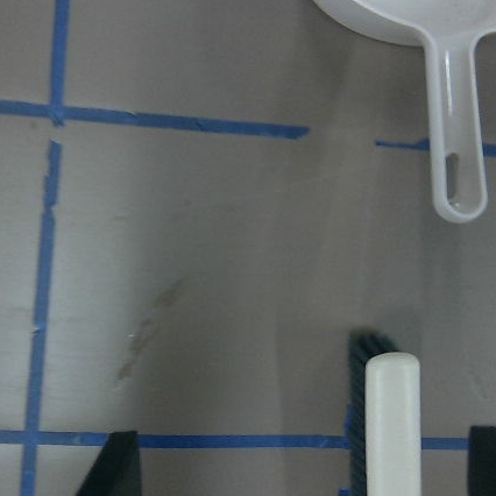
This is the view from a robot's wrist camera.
the brush handle seen at (392, 433) sideways distance from gripper ... Right by 79 mm.
the brush handle seen at (392, 433) distance along gripper axis ... 203 mm.
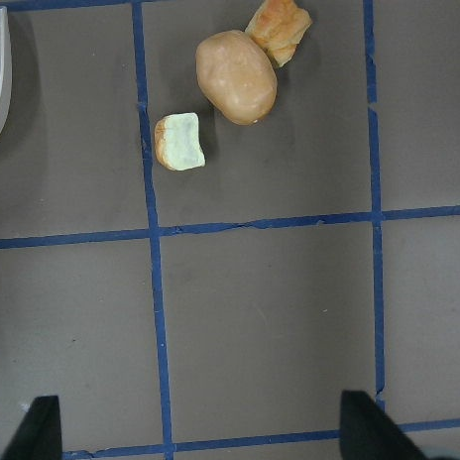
the trash seen at (234, 76) sideways distance from gripper ... Right by 52 mm.
the trash seen at (234, 76) distance along gripper axis ... 276 mm.
